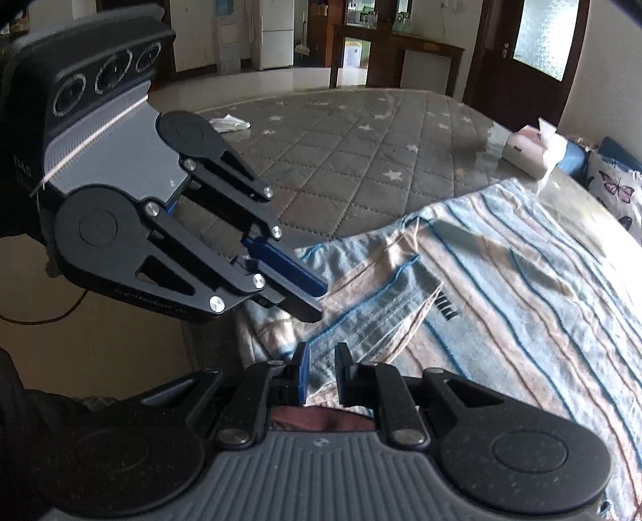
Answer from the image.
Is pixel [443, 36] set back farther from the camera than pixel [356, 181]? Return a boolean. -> True
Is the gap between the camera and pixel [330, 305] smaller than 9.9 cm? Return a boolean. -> False
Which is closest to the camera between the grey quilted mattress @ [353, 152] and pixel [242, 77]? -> grey quilted mattress @ [353, 152]
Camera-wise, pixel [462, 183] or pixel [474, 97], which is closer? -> pixel [462, 183]
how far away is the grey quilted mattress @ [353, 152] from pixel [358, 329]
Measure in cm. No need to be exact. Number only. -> 26
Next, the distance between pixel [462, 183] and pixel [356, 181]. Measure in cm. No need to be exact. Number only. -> 14
